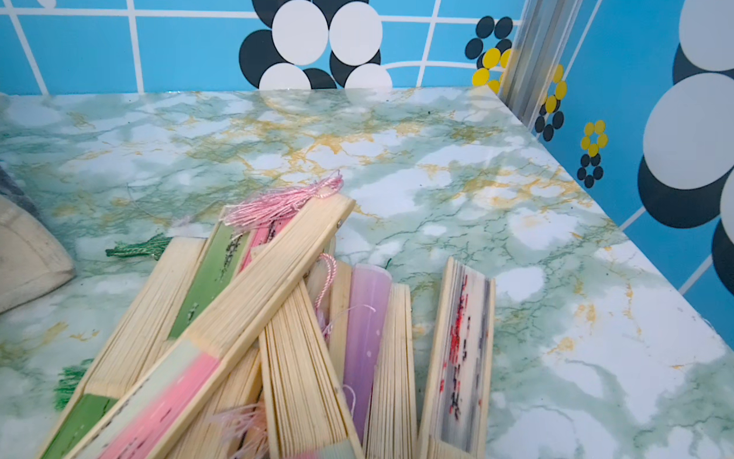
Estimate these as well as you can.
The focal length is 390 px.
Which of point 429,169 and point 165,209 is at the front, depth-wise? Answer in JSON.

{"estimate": "point 165,209"}

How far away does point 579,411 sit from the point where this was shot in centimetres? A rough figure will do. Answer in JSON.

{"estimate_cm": 20}

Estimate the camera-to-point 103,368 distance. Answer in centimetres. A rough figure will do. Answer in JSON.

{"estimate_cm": 17}

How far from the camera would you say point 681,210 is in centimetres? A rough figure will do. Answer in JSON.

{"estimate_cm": 33}

